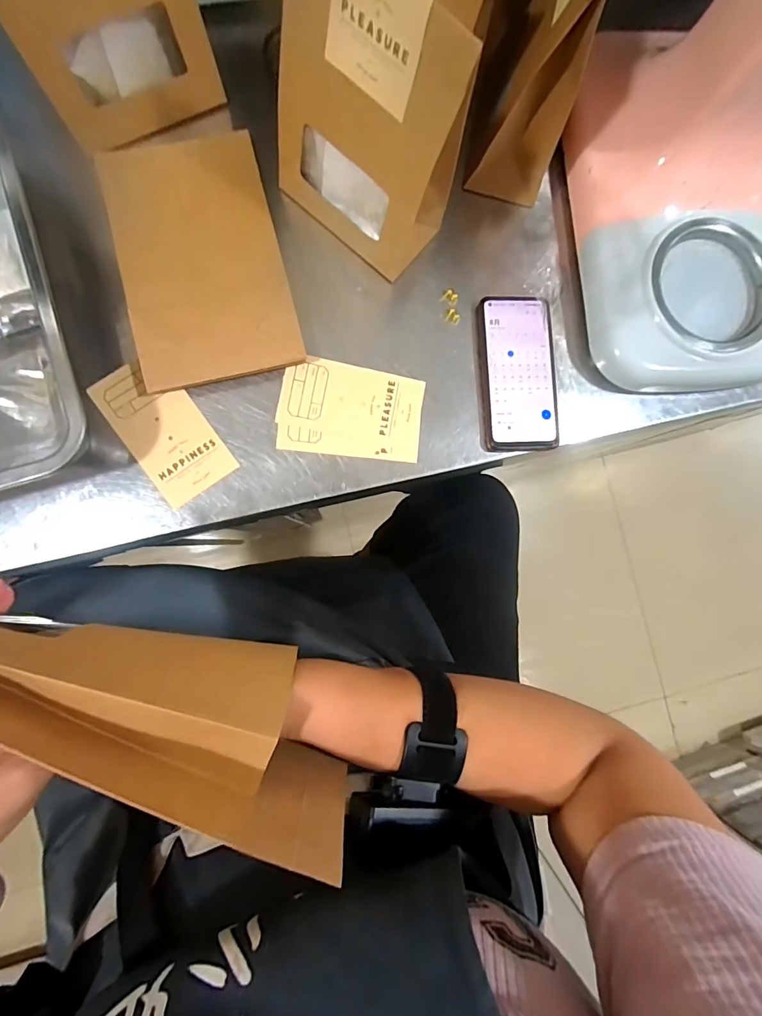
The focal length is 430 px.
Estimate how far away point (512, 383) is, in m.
0.44
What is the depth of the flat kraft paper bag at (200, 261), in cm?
41.6
